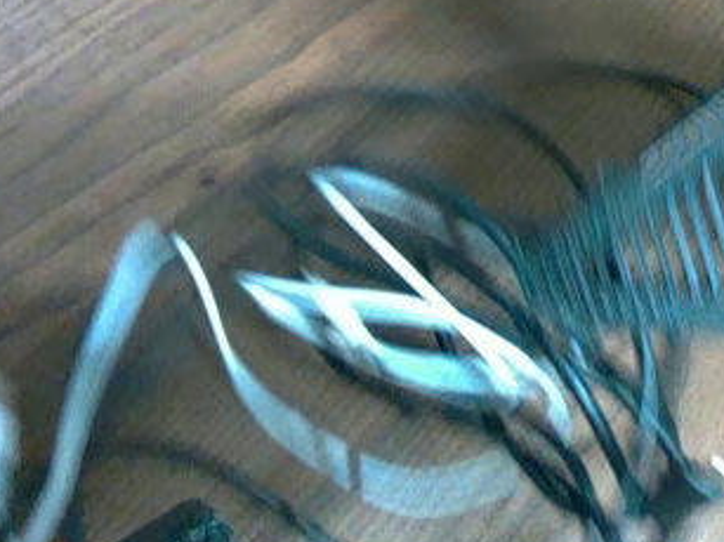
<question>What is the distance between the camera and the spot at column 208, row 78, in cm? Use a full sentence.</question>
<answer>The spot at column 208, row 78 appears at a camera distance of 32.7 cm.</answer>
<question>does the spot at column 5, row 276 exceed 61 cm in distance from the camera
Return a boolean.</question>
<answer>false</answer>
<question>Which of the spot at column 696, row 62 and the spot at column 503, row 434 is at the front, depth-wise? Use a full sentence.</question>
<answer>In the depth comparison of the spot at column 696, row 62 and the spot at column 503, row 434, the closer one is the spot at column 503, row 434.</answer>
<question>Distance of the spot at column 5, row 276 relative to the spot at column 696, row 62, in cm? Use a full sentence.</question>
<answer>Measured in 3D, the distance from the spot at column 696, row 62 to the spot at column 5, row 276 is 30.5 cm.</answer>
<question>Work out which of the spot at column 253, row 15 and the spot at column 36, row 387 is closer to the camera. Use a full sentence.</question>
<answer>Between the spot at column 253, row 15 and the spot at column 36, row 387, the one that comes first in depth is the spot at column 36, row 387.</answer>
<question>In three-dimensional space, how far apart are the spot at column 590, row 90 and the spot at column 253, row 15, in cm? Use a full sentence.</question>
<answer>In the real scene, the spot at column 590, row 90 and the spot at column 253, row 15 are separated by 15.0 cm, point to point.</answer>
